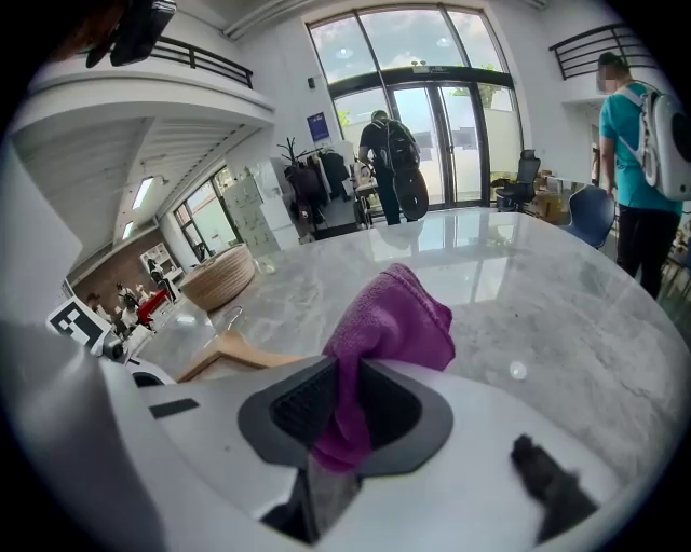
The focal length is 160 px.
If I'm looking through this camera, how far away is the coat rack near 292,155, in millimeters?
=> The coat rack near 292,155 sits about 1907 mm away.
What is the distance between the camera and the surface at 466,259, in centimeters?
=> I'd say 25.5 cm.
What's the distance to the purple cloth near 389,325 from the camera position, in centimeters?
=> The camera is 10.1 cm from the purple cloth near 389,325.
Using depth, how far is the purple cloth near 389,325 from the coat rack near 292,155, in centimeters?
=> roughly 262.3 cm
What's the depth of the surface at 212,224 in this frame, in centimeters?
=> That's 352.2 cm.
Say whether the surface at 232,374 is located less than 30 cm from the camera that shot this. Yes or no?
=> yes
